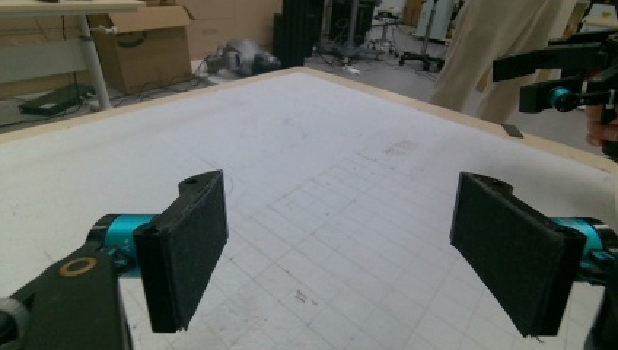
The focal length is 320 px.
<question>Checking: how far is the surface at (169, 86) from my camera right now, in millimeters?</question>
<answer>Approximately 2316 mm.</answer>
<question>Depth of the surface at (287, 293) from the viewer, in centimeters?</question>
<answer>Approximately 20.0 cm.</answer>
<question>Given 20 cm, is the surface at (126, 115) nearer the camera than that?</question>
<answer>No.</answer>
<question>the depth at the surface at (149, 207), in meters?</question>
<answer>Approximately 0.258 m.</answer>
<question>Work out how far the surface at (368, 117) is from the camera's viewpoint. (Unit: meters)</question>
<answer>Approximately 0.454 m.</answer>
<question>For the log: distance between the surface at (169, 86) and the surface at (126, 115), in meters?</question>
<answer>Approximately 2.149 m.</answer>
